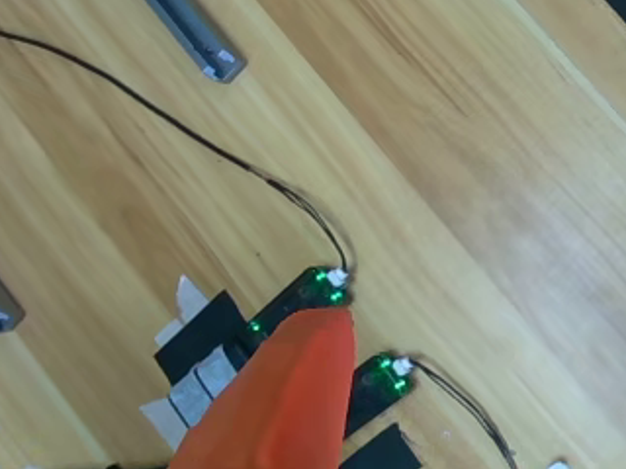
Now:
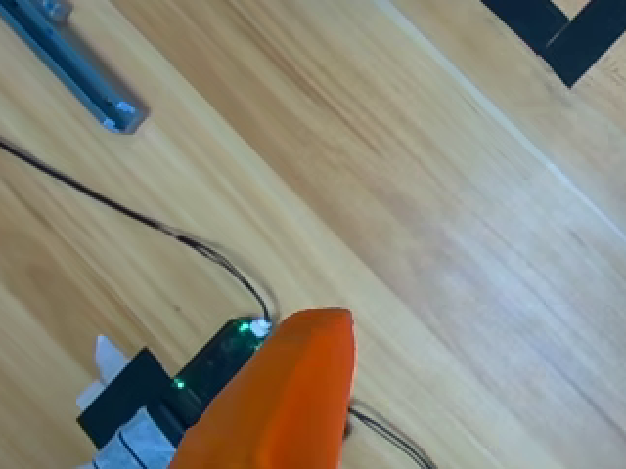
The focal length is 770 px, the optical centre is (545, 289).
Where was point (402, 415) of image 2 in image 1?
[467, 373]
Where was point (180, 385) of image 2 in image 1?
[255, 328]
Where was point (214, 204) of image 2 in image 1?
[301, 155]
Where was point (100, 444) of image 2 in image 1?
[175, 380]
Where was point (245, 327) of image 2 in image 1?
[322, 276]
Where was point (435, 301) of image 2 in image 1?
[508, 263]
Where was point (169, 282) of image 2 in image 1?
[252, 228]
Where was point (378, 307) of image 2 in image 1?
[452, 266]
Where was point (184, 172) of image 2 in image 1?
[275, 123]
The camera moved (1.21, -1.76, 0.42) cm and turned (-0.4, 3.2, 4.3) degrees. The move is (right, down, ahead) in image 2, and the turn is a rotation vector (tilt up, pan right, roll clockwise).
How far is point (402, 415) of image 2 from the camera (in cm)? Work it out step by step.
Match in image 1: (467, 373)
Lens distortion: small
Corrected for the turn = (467, 373) rotated by (0.4, -3.2, -4.3) degrees = (430, 375)
Shift in y = 375 - 415 = -40 px
Pixels from centre = 375 - 289 = 86 px
Depth = (focal length * move down - pixels from centre * move ahead) / shift = (770 * (-1.76) - 86 * 0.42) / (-40) = (-1355.2 - 36.12) / (-40) = -1391.32 / (-40) = 34.8 cm
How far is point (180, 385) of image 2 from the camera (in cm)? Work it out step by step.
Match in image 1: (255, 328)
Lens distortion: small
Corrected for the turn = (255, 328) rotated by (0.4, -3.2, -4.3) degrees = (209, 347)
Shift in y = 347 - 385 = -38 px
Pixels from centre = 347 - 289 = 58 px
Depth = (focal length * move down - pixels from centre * move ahead) / shift = (770 * (-1.76) - 58 * 0.42) / (-38) = (-1355.2 - 24.36) / (-38) = -1379.56 / (-38) = 36.3 cm
